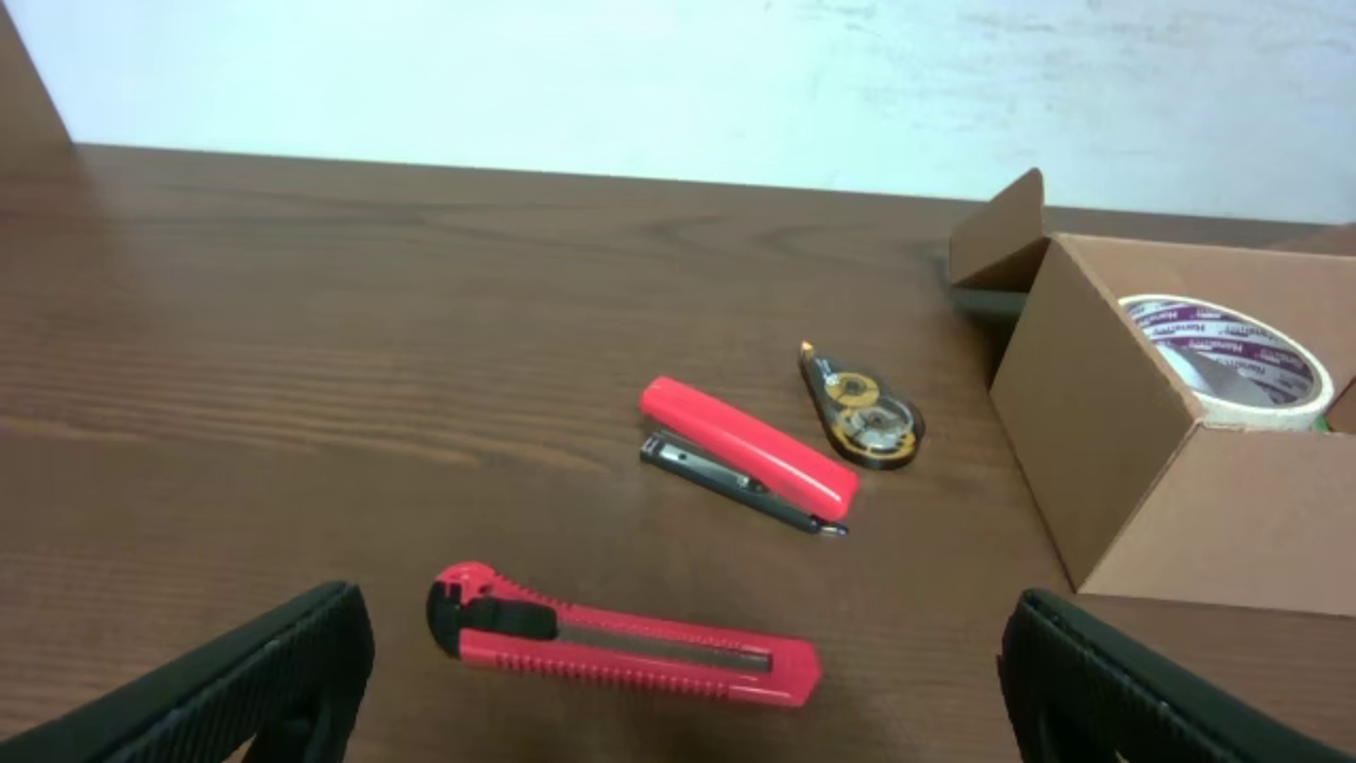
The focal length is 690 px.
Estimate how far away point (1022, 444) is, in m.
0.343
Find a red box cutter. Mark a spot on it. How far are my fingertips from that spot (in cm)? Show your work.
Where the fingertips would meet: pixel (676, 627), depth ≈ 9.5 cm
Red box cutter: pixel (501, 626), depth ≈ 24.6 cm
Forward = object depth − fingertip depth = 24.6 − 9.5 = 15.1 cm
Right of the fingertips ≈ -6.5 cm
Down from the fingertips ≈ 5.3 cm
Straight-line distance = √(forward² + right² + down²) = √(15.1² + (-6.5)² + 5.3²) = 17.3 cm
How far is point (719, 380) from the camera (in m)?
0.384
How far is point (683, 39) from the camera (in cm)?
52.6
